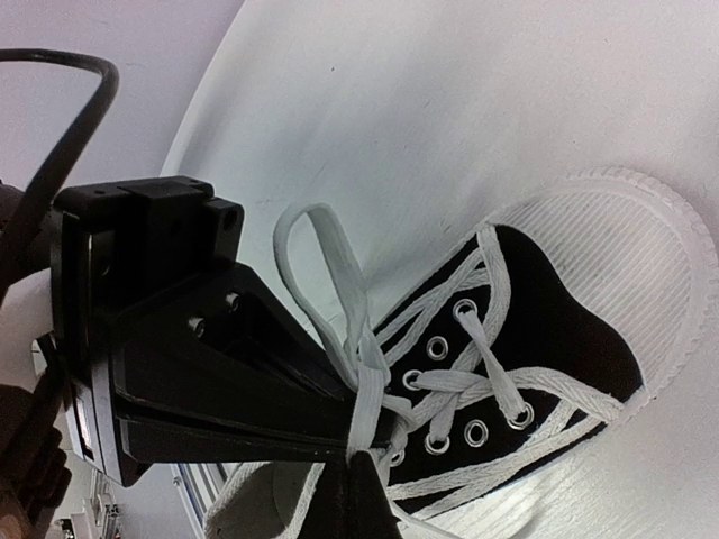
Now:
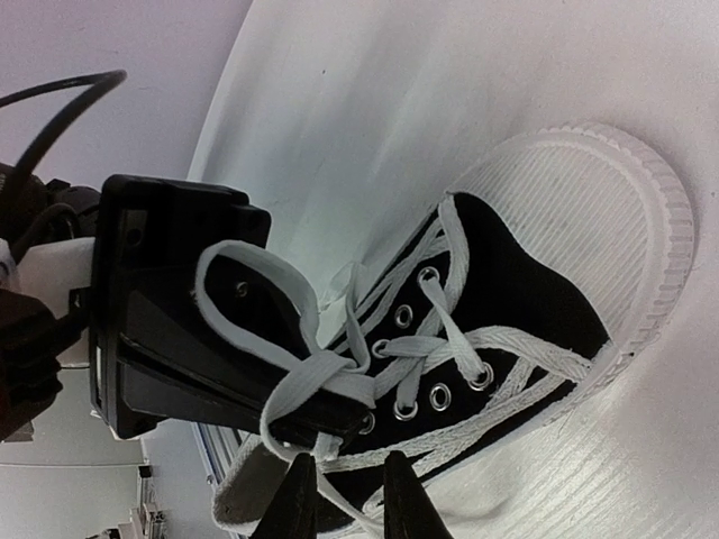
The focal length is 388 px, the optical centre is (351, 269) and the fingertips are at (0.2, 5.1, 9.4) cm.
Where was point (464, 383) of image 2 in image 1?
[504, 421]
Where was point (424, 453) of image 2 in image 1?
[454, 488]
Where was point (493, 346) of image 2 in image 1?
[536, 387]
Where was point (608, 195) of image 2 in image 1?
[659, 252]
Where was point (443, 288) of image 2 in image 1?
[482, 323]
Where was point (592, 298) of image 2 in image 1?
[635, 348]
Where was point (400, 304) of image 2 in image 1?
[433, 335]
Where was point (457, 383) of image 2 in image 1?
[496, 421]
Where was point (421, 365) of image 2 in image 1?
[456, 400]
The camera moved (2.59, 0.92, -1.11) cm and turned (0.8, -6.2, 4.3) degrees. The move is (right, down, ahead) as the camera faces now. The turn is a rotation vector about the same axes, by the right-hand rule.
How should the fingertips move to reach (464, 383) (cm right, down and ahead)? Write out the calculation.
Same point in image 1: (504, 421)
Lens distortion: too large to triangulate
Depth by eye ≈ 10.8 cm
Right of the camera ≈ 3.3 cm
Down from the camera ≈ 3.4 cm
From the fingertips = (right, down, depth) - fingertips = (3.3, 3.4, 10.8) - (0.2, 5.1, 9.4) = (3.1, -1.7, 1.4) cm
Is that point where the fingertips would close? no
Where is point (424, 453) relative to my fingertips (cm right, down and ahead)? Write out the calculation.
Same point in image 1: (454, 488)
Lens distortion: too large to triangulate
Depth by eye ≈ 11.1 cm
Right of the camera ≈ 2.3 cm
Down from the camera ≈ 5.7 cm
From the fingertips = (right, down, depth) - fingertips = (2.3, 5.7, 11.1) - (0.2, 5.1, 9.4) = (2.1, 0.6, 1.7) cm
Is that point where the fingertips would close? maybe
